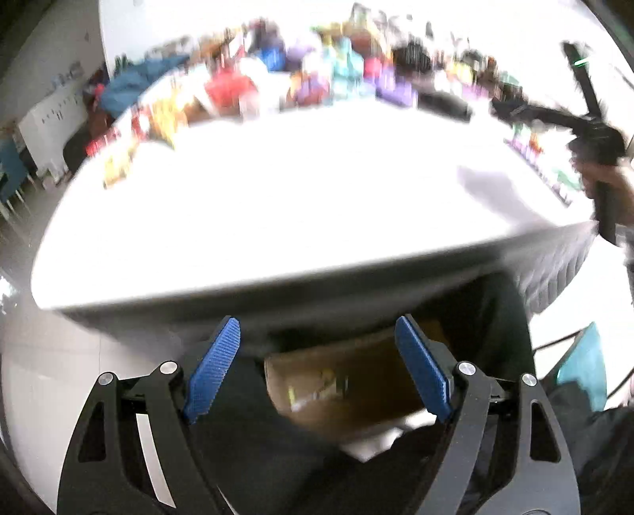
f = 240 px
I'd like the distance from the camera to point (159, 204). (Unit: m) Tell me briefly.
Point (159, 204) is at a depth of 0.177 metres.

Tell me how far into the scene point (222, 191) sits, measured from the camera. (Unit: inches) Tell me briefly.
Point (222, 191) lies at roughly 7.3 inches from the camera.

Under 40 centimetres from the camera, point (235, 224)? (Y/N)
Y

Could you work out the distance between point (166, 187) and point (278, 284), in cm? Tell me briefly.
distance from point (166, 187) to point (278, 284) is roughly 14.7 centimetres

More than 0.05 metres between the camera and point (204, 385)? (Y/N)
Y

